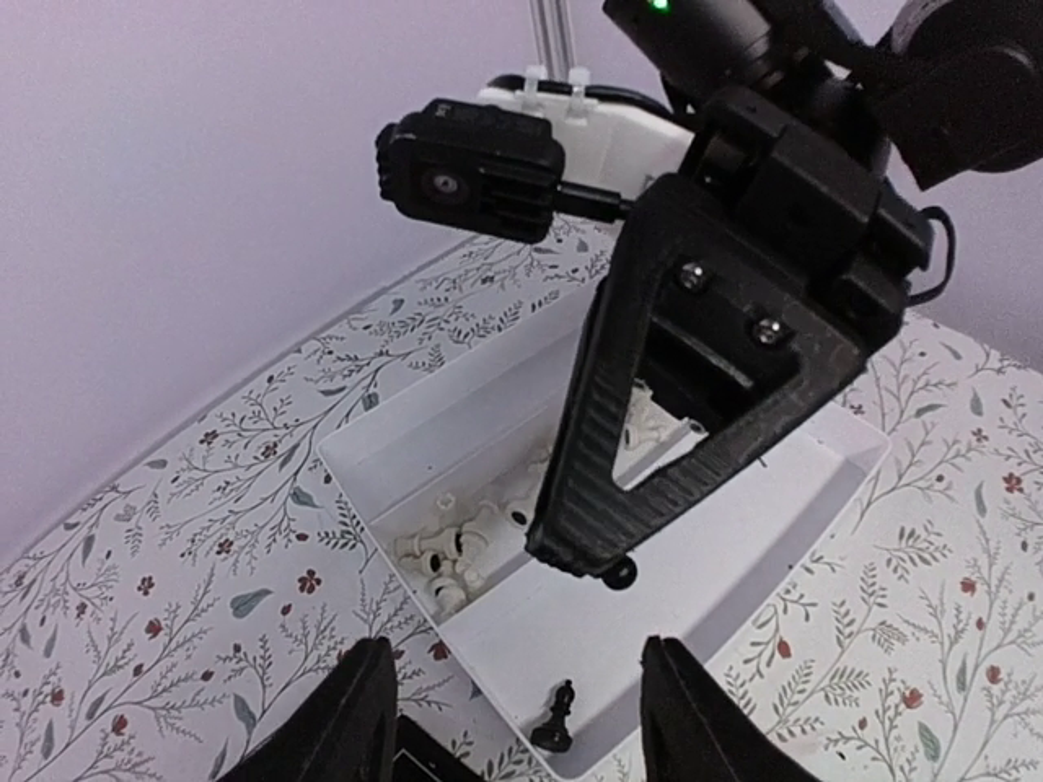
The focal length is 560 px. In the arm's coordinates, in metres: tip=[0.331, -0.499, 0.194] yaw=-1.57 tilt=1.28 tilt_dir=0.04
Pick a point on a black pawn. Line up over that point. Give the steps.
Black pawn: at (551, 737)
Where the gripper would land: (569, 779)
Error right in the picture ≈ -0.007 m
Error up in the picture ≈ 0.020 m
Picture right, in the arm's axes = (cos(yaw), sin(yaw)) = (cos(-1.57), sin(-1.57)) = (0.001, -1.000)
Picture up, in the arm's axes = (-sin(yaw), cos(yaw)) = (1.000, 0.001)
Move = error right × picture right + error up × picture up = -0.007 × (0.001, -1.000) + 0.020 × (1.000, 0.001) = (0.020, 0.007) m
Goal = tip + move = (0.331, -0.499) + (0.020, 0.007) = (0.351, -0.492) m
Length of the move = √(0.020² + 0.007²) = 0.021 m
Lined up already (within 0.02 m)? 0.021 ≥ 0.02, so no
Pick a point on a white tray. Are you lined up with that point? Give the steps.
White tray: at (541, 628)
Where the gripper would land: (569, 779)
Error right in the picture ≈ -0.012 m
Error up in the picture ≈ 0.084 m
Picture right, in the arm's axes = (cos(yaw), sin(yaw)) = (cos(-1.57), sin(-1.57)) = (0.001, -1.000)
Picture up, in the arm's axes = (-sin(yaw), cos(yaw)) = (1.000, 0.001)
Move = error right × picture right + error up × picture up = -0.012 × (0.001, -1.000) + 0.084 × (1.000, 0.001) = (0.084, 0.012) m
Goal = tip + move = (0.331, -0.499) + (0.084, 0.012) = (0.415, -0.487) m
Length of the move = √(0.084² + 0.012²) = 0.085 m
Lined up (within 0.02 m)? 0.085 ≥ 0.02, so no
